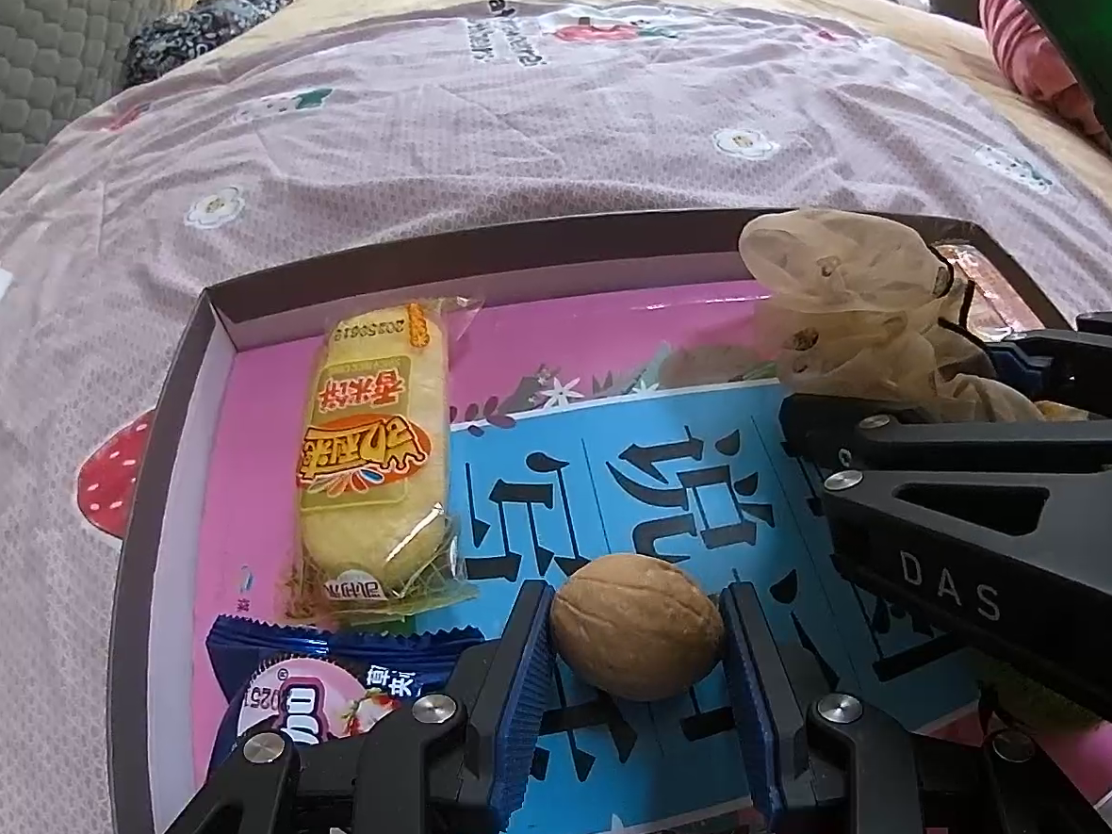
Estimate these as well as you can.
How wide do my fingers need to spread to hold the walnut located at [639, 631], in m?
0.031m
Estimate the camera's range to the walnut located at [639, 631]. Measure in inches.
3.9in
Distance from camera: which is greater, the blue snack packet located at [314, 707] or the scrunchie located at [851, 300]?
the scrunchie
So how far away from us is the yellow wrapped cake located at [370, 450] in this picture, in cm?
12.3cm
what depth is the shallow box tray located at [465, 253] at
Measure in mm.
173mm
